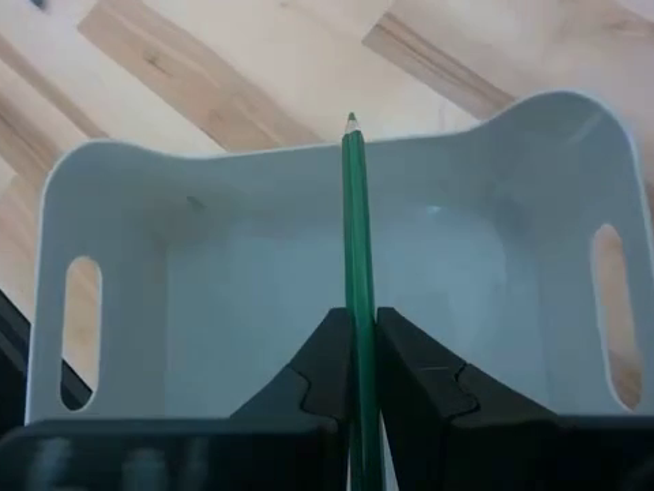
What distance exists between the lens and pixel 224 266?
228 mm

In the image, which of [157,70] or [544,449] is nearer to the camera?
[544,449]

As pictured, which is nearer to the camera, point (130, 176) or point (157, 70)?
point (130, 176)

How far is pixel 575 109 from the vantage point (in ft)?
0.464

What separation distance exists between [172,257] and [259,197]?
0.185ft

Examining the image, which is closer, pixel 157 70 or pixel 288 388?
pixel 288 388

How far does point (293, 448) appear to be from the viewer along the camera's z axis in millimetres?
35

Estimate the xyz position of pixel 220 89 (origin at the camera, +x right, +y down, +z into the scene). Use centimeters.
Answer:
(-6.0, -8.7, 24.5)

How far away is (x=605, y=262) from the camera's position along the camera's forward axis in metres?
0.199

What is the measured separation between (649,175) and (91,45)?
30.9cm

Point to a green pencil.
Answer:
[356,259]

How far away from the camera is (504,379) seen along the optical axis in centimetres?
19.5

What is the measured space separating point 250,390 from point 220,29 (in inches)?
7.83

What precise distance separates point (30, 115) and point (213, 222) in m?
0.143

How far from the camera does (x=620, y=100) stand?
209 mm

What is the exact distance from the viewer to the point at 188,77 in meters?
0.250

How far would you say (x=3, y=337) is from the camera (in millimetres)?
245

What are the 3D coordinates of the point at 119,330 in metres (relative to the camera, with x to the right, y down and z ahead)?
(-0.090, 0.037, 0.189)
